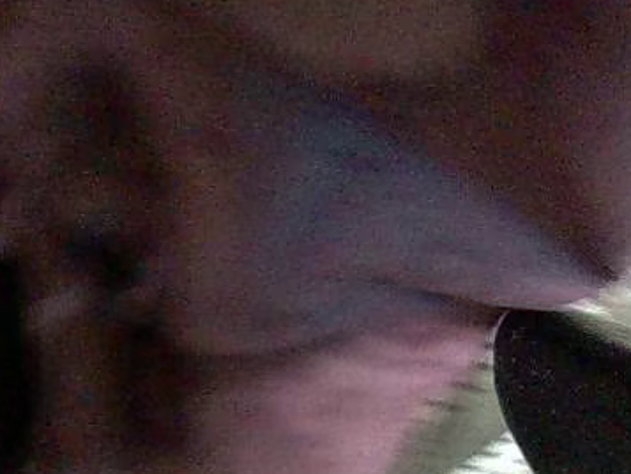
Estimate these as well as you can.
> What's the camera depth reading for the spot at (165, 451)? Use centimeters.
8.6 cm
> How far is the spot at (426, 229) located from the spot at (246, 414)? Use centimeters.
3.2 cm
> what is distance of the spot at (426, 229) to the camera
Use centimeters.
8.2 cm
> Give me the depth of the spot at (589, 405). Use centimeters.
8.2 cm
